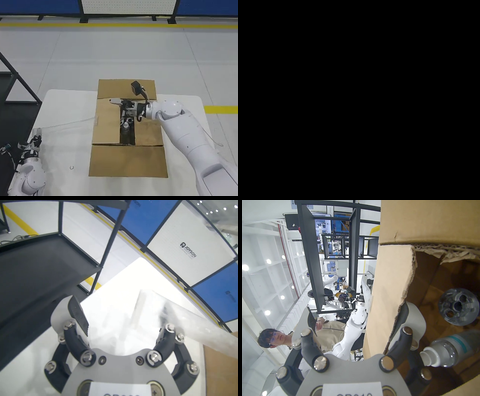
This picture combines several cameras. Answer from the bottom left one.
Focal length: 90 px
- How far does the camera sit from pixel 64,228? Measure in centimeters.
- 119.0 centimeters
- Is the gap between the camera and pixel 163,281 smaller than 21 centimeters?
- No
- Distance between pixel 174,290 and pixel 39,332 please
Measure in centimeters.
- 82.4 centimeters
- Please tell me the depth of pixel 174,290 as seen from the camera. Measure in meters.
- 0.374 meters
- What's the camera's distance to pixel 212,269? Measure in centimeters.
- 176.9 centimeters
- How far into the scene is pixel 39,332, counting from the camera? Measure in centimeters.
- 55.1 centimeters
